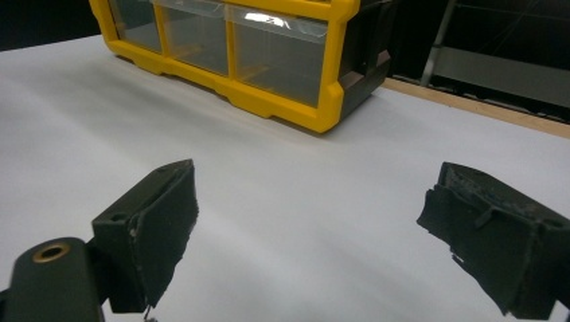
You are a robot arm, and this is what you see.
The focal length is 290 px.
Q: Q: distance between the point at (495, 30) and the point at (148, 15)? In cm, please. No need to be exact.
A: Best guess: 157 centimetres.
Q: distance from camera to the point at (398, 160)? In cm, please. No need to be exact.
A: It's roughly 27 centimetres from the lens.
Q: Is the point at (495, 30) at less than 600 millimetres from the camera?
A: no
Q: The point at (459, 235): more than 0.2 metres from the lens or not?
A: no
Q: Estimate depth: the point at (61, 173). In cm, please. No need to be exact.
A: Roughly 24 centimetres from the viewpoint.
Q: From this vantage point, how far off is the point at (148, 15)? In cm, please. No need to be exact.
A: Depth: 37 centimetres.
